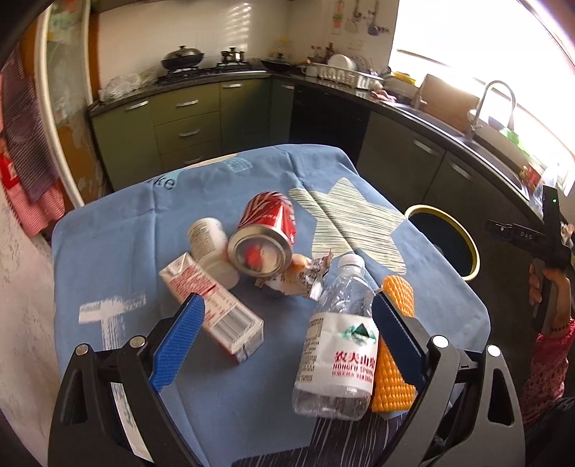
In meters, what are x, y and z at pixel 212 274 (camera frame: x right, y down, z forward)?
(-0.074, 0.038, 0.214)

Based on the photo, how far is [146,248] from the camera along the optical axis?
10.56 inches

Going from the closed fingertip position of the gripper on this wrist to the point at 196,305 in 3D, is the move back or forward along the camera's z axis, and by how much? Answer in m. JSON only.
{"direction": "back", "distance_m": 0.030}

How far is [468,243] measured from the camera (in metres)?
0.421

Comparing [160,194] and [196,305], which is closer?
[196,305]

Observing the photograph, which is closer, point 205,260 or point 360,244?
point 205,260

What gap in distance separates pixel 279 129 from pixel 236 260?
1535mm

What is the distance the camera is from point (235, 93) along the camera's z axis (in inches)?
49.44

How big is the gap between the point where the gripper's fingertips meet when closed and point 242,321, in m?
0.063

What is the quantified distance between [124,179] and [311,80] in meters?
1.376

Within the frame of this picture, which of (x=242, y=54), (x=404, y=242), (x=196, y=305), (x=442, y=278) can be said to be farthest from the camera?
(x=242, y=54)

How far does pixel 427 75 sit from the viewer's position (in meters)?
0.867

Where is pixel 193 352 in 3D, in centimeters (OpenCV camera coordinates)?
(-9.4, 11.8, 18.9)

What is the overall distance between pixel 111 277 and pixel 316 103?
4.152ft

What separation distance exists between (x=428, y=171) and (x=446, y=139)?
168mm

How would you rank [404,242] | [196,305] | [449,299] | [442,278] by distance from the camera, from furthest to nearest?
[404,242], [442,278], [449,299], [196,305]

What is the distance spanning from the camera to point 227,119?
1360 millimetres

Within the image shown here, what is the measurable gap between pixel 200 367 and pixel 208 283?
3.49 inches

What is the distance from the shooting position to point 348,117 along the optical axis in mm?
968

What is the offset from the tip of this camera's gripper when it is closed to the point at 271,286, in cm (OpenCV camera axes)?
(-1.5, 1.9, 10.4)

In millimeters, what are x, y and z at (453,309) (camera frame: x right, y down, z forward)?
(246, 106, 241)

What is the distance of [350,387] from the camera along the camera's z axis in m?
0.129

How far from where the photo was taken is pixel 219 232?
9.79 inches

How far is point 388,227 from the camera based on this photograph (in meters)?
0.345

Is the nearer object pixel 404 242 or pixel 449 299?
pixel 449 299

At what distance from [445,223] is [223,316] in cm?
57.7

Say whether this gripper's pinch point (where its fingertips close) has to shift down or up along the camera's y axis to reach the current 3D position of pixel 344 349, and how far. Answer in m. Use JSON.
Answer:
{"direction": "down", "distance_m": 0.053}
